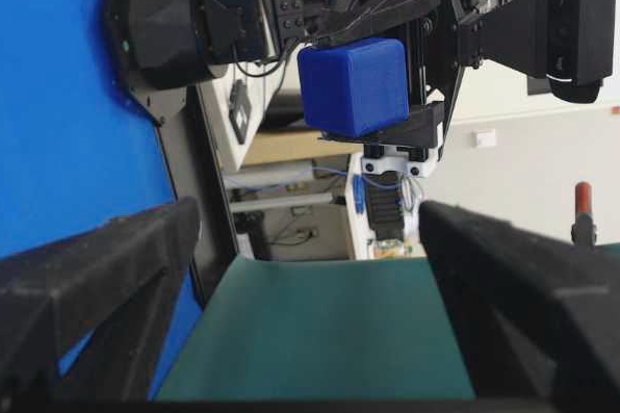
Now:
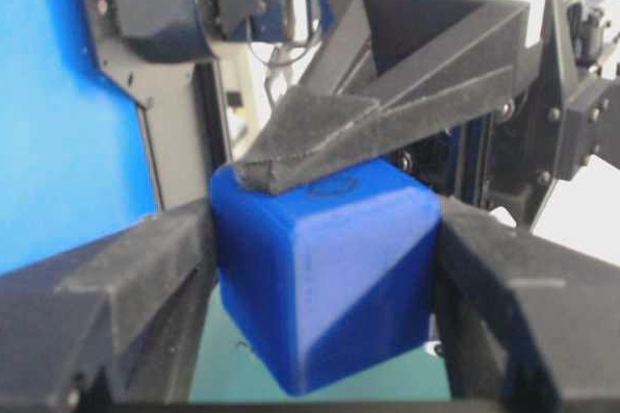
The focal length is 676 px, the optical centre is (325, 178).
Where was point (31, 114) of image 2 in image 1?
[88, 128]
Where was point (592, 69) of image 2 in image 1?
[475, 11]
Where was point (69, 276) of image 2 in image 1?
on the gripper
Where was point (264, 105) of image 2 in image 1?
[233, 134]
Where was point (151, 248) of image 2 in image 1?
on the gripper
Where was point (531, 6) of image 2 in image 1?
out of view
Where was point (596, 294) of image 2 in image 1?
on the gripper
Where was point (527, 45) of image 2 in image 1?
out of view
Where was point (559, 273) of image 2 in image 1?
on the gripper
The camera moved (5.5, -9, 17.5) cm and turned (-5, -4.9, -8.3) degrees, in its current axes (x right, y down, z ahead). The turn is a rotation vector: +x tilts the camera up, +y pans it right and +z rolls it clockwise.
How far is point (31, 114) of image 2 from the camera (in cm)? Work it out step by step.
Match in image 1: (88, 128)
Lens distortion: small
Without the rotation = (88, 128) rotated by (5, 4.9, 8.3) degrees = (162, 41)
Disparity in x = 162 - 31 = 131 px
Pixels from centre = 162 - 325 = -163 px
Depth = (focal length * move right - pixels from centre * move ahead) / disparity = (676 * 5.5 - (-163) * 17.5) / 131 = (3718 - (-2852.5)) / 131 = 6570.5 / 131 = 50.2 cm
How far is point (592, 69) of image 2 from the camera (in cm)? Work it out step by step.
Match in image 1: (475, 11)
Lens distortion: small
Without the rotation = (475, 11) rotated by (5, 4.9, 8.3) degrees = (570, -29)
Disparity in y = -29 - 69 = -98 px
Pixels from centre = -29 - 178 = -207 px
Depth = (focal length * move down - pixels from centre * move ahead) / disparity = (676 * (-9) - (-207) * 17.5) / (-98) = (-6084 - (-3622.5)) / (-98) = -2461.5 / (-98) = 25.1 cm
